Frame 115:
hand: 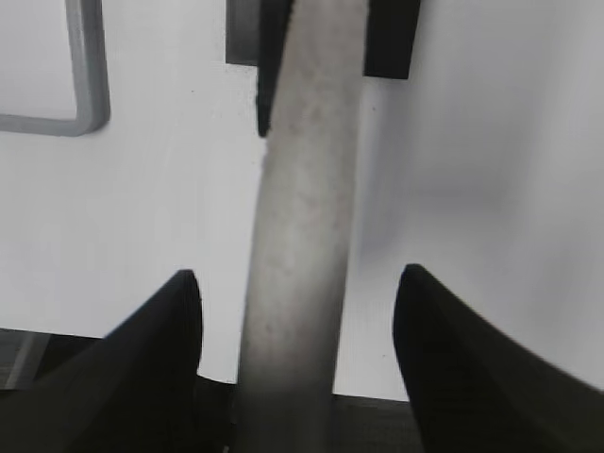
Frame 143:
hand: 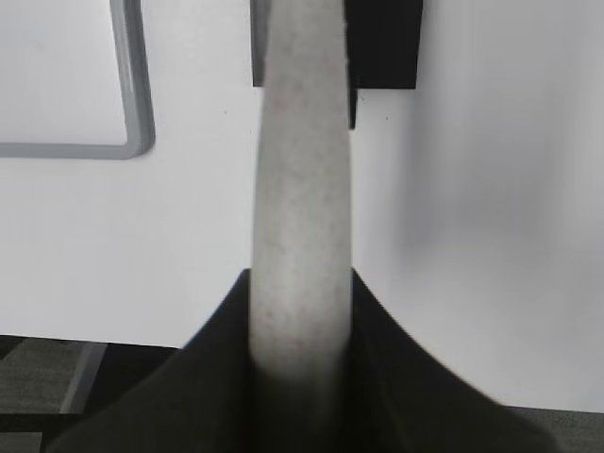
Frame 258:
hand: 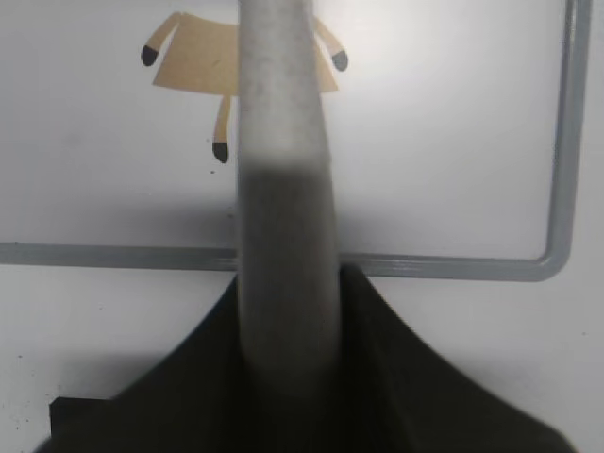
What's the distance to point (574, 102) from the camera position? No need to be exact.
15cm.
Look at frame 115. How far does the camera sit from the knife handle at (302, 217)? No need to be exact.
8cm.
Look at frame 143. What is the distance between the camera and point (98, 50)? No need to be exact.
23cm.
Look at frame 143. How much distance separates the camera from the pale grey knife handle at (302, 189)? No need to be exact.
8cm.
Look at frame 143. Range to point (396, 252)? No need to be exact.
26cm.
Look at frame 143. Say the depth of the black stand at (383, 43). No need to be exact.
22cm.
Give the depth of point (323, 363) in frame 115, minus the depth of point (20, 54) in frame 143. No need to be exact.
-15cm.
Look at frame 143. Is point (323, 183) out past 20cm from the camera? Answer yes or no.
No.
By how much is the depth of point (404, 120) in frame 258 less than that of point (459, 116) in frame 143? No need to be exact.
8cm.
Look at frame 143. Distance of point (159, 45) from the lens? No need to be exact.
23cm.
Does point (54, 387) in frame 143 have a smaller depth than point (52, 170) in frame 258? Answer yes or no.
No.
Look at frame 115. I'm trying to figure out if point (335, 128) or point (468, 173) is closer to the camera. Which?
Point (335, 128).
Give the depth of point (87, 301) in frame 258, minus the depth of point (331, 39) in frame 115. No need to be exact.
11cm.
